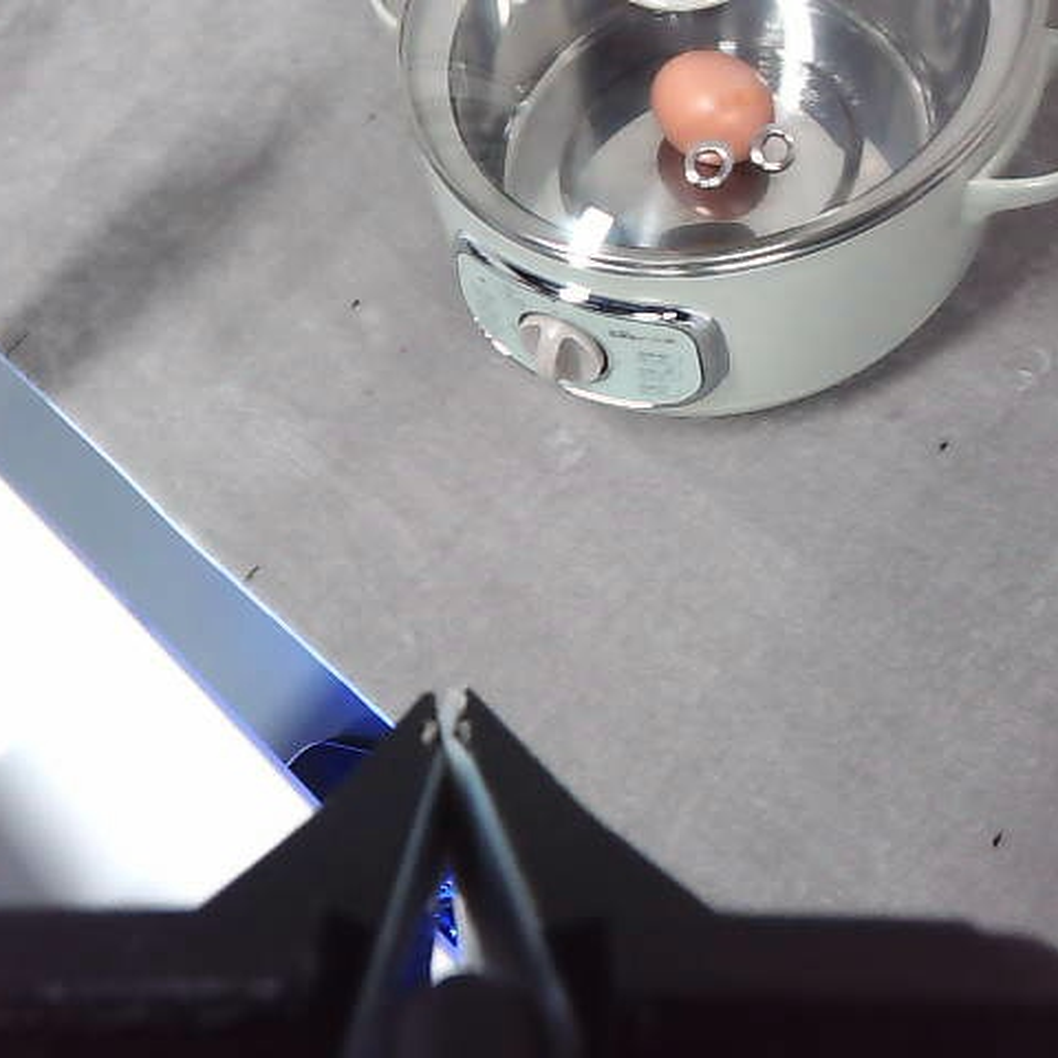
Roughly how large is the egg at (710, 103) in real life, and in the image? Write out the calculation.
Physical span ~ 5.4 cm
Edge pixels: (650, 94), (774, 114)
Span in the image = sqrt((774 - 650)**2 + (114 - 94)**2) = 126 px
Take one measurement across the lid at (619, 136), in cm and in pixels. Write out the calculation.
Physical span ~ 20.4 cm
Edge pixels: (419, 136), (981, 136)
Span in the image = 981 - 419 = 562 px
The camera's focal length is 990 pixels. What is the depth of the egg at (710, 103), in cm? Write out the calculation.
Depth = focal length * physical span / span in the image = 990 * 5.4 / 126 = 42.4 cm
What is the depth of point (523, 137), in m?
0.487
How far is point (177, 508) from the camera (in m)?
0.524
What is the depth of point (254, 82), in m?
0.616
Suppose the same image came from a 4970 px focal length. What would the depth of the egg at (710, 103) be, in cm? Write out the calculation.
Depth = focal length * physical span / span in the image = 4970 * 5.4 / 126 = 213.0 cm
